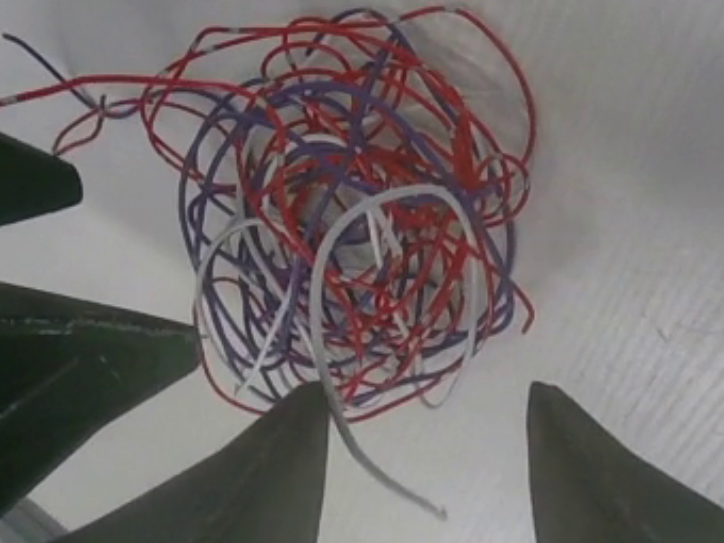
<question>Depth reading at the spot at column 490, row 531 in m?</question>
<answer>0.261m.</answer>
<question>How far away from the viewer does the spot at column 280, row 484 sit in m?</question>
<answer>0.107m.</answer>
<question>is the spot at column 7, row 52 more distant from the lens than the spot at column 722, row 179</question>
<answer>Yes.</answer>
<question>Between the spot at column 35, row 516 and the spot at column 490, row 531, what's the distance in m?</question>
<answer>0.229m.</answer>
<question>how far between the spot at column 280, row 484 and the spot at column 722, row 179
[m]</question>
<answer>0.148m.</answer>
